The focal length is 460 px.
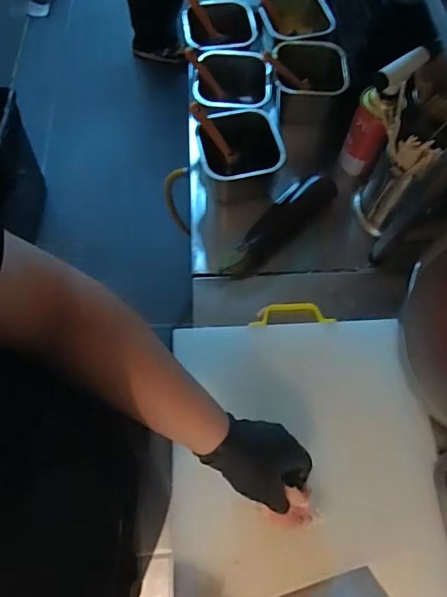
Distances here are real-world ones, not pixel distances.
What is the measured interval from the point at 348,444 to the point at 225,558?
196mm

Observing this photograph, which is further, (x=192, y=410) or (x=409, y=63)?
(x=409, y=63)

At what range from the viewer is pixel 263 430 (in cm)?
57.0

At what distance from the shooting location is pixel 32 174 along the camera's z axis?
1.37 meters

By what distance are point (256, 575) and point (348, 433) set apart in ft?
0.63

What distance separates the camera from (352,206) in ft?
2.56

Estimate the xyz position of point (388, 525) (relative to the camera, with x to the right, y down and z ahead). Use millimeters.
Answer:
(197, 259, 606)

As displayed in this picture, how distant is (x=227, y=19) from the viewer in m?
0.83

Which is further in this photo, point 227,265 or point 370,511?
point 227,265

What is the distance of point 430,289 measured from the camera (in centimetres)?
63.1

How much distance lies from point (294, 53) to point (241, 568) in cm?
79.8

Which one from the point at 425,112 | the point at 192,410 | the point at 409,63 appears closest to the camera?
the point at 192,410

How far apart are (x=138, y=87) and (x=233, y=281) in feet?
5.07

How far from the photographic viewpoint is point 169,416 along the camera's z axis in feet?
1.60

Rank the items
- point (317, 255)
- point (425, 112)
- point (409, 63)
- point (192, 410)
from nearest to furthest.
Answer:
point (192, 410), point (409, 63), point (425, 112), point (317, 255)

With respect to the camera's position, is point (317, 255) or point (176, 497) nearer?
point (176, 497)

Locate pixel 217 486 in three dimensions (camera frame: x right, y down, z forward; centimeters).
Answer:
(-0.7, 22.4, 62.7)

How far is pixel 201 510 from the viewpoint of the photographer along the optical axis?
62.1 centimetres

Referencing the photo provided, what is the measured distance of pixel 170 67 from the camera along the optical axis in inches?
70.62

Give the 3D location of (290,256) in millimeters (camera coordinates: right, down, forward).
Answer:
(112, -76, 756)

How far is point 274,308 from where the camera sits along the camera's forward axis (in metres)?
0.71

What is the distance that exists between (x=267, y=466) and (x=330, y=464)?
0.12m

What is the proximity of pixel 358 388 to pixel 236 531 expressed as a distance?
0.23 m
